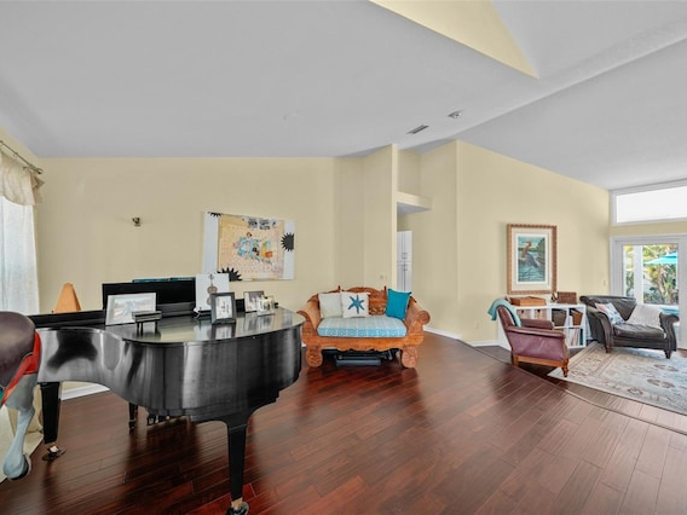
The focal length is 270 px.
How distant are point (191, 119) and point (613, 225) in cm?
822

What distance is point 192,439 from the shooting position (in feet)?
7.36

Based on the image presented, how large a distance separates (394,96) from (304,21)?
1.31 m

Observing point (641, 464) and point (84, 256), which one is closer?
point (641, 464)

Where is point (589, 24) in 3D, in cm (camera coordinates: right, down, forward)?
(196, -184, 207)

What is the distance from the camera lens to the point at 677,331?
4.95 m

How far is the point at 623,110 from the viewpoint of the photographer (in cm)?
333

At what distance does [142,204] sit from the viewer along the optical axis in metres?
3.62

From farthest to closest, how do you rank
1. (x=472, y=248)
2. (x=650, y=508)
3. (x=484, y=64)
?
(x=472, y=248)
(x=484, y=64)
(x=650, y=508)

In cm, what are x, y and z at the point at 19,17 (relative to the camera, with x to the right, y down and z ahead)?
(-175, -131, 159)

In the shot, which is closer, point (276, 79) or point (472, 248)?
point (276, 79)

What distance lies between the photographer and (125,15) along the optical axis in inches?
64.7

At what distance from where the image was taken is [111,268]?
348 cm

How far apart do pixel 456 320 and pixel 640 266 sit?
4468mm

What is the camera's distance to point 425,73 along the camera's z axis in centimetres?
250

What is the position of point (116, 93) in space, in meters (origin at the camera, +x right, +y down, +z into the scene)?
(-1.83, -1.33, 2.34)

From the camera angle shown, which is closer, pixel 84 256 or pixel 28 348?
pixel 28 348

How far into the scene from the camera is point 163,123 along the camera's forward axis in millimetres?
2885

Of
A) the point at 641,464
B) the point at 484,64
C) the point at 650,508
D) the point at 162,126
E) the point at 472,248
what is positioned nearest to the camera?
the point at 650,508

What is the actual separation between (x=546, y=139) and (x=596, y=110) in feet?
2.90

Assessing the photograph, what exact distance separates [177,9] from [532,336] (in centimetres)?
476

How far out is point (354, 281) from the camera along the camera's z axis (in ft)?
15.6

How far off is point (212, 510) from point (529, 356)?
12.8ft
